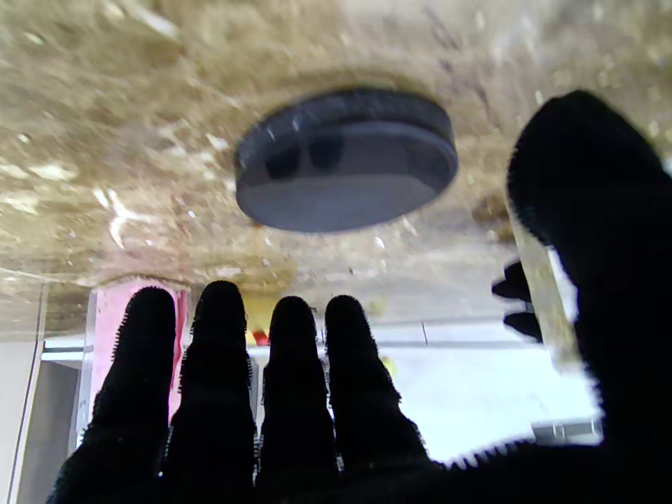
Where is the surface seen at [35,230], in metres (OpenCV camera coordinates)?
(-0.153, -0.011, 0.181)

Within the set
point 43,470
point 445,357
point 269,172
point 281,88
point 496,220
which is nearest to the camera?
point 281,88

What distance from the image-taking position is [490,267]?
345 millimetres

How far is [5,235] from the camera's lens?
0.18m

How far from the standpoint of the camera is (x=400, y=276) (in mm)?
342

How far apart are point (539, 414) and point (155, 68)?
3.128ft

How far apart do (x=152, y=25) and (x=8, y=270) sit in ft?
0.74

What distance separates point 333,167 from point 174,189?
0.07m

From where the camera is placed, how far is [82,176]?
0.476ft

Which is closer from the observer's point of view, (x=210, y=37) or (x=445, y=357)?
(x=210, y=37)

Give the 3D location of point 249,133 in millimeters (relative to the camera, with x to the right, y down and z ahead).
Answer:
(-31, -42, 134)

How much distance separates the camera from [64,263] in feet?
0.75

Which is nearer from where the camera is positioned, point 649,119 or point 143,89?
point 143,89

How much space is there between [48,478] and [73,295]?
453 mm

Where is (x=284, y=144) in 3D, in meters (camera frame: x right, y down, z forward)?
(-0.018, -0.037, 0.129)

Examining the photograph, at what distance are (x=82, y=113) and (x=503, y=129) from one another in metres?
0.15

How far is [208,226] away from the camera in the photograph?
0.20 metres

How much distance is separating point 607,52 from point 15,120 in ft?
0.61

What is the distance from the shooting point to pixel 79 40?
92mm

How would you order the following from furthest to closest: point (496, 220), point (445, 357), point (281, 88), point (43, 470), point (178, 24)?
point (445, 357) → point (43, 470) → point (496, 220) → point (281, 88) → point (178, 24)

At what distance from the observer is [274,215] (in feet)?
0.56

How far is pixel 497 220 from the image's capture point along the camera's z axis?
23.9cm

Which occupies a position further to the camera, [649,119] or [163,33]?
[649,119]
